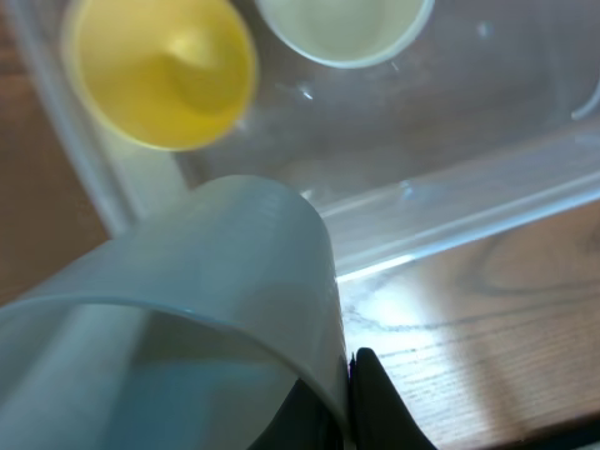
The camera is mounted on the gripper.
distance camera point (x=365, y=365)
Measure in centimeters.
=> About 8.2cm.
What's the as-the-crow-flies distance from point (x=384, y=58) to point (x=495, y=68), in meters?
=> roughly 0.073m
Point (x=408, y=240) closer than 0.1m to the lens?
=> no
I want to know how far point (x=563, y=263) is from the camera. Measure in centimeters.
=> 28.5cm from the camera.
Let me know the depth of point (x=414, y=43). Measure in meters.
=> Looks like 0.251m.
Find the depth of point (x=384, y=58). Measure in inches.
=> Approximately 10.0in.
